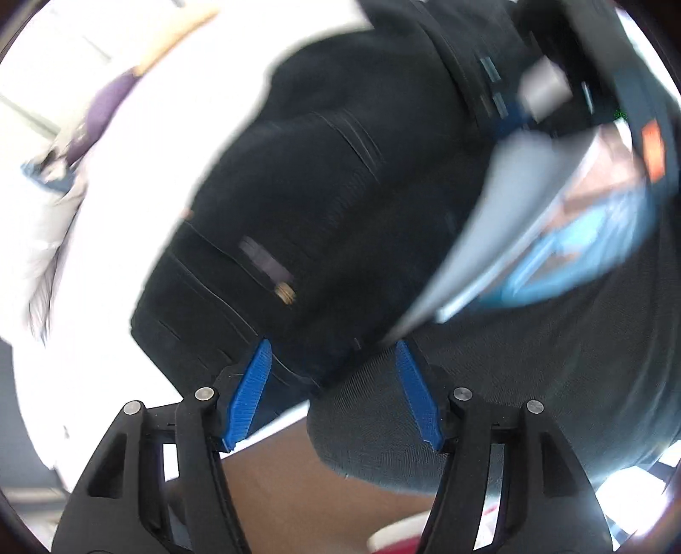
From the viewpoint of this photo, pixel [287, 194] is 0.175 meters away.
From the viewpoint of this photo, pixel [430, 397] is 0.067 meters away.
From the viewpoint of this photo, pixel [258, 258] is 0.169 meters away.
From the viewpoint of this photo, pixel [117, 285] is 0.254 meters away.
From the viewpoint of this photo, pixel [287, 362] is 0.164 meters away.
